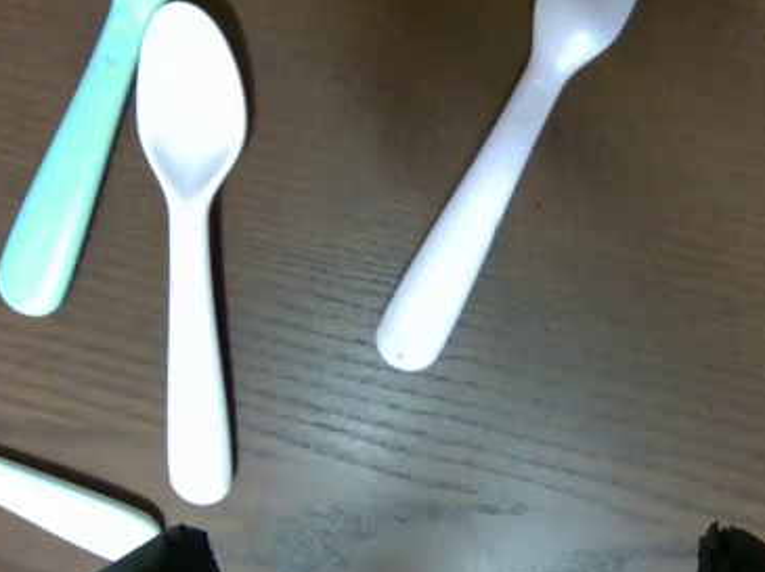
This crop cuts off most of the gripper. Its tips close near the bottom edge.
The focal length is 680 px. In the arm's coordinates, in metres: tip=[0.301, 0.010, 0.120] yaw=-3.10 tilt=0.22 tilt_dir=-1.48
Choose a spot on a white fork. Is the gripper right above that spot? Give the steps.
White fork: pixel (558, 59)
Going straight down, the gripper lands at: (451, 335)
Error right in the image ≈ 0.030 m
Error up in the image ≈ 0.084 m
Image right, in the arm's axes = (cos(yaw), sin(yaw)) = (cos(-3.10), sin(-3.10)) = (-0.999, -0.042)
Image up, in the arm's axes = (-sin(yaw), cos(yaw)) = (0.042, -0.999)
Move = error right × image right + error up × image up = 0.030 × (-0.999, -0.042) + 0.084 × (0.042, -0.999) = (-0.026, -0.085) m
Goal = tip + move = (0.301, 0.010) + (-0.026, -0.085) = (0.275, -0.075) m
Distance to move = √((-0.026)² + (-0.085)²) = 0.089 m
Lined up (within 0.02 m)? 0.089 ≥ 0.02, so no
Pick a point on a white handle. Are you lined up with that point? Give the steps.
White handle: pixel (432, 292)
Going straight down, the gripper lands at: (451, 335)
Error right in the image ≈ -0.006 m
Error up in the image ≈ 0.014 m
Image right, in the arm's axes = (cos(yaw), sin(yaw)) = (cos(-3.10), sin(-3.10)) = (-0.999, -0.042)
Image up, in the arm's axes = (-sin(yaw), cos(yaw)) = (0.042, -0.999)
Move = error right × image right + error up × image up = -0.006 × (-0.999, -0.042) + 0.014 × (0.042, -0.999) = (0.007, -0.014) m
Goal = tip + move = (0.301, 0.010) + (0.007, -0.014) = (0.308, -0.004) m
Distance to move = √(0.007² + (-0.014)²) = 0.016 m
Lined up (within 0.02 m)? 0.016 < 0.02, so yes
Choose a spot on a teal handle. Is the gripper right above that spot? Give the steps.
Teal handle: pixel (47, 239)
Going straight down, the gripper lands at: (451, 335)
Error right in the image ≈ -0.128 m
Error up in the image ≈ 0.029 m
Image right, in the arm's axes = (cos(yaw), sin(yaw)) = (cos(-3.10), sin(-3.10)) = (-0.999, -0.042)
Image up, in the arm's axes = (-sin(yaw), cos(yaw)) = (0.042, -0.999)
Move = error right × image right + error up × image up = -0.128 × (-0.999, -0.042) + 0.029 × (0.042, -0.999) = (0.129, -0.024) m
Goal = tip + move = (0.301, 0.010) + (0.129, -0.024) = (0.430, -0.014) m
Distance to move = √(0.129² + (-0.024)²) = 0.131 m
Lined up (within 0.02 m)? 0.131 ≥ 0.02, so no
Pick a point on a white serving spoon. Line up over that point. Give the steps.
White serving spoon: pixel (189, 89)
Going straight down, the gripper lands at: (451, 335)
Error right in the image ≈ -0.077 m
Error up in the image ≈ 0.074 m
Image right, in the arm's axes = (cos(yaw), sin(yaw)) = (cos(-3.10), sin(-3.10)) = (-0.999, -0.042)
Image up, in the arm's axes = (-sin(yaw), cos(yaw)) = (0.042, -0.999)
Move = error right × image right + error up × image up = -0.077 × (-0.999, -0.042) + 0.074 × (0.042, -0.999) = (0.080, -0.071) m
Goal = tip + move = (0.301, 0.010) + (0.080, -0.071) = (0.381, -0.061) m
Distance to move = √(0.080² + (-0.071)²) = 0.107 m
Lined up before the move (within 0.02 m)? 0.107 ≥ 0.02, so no
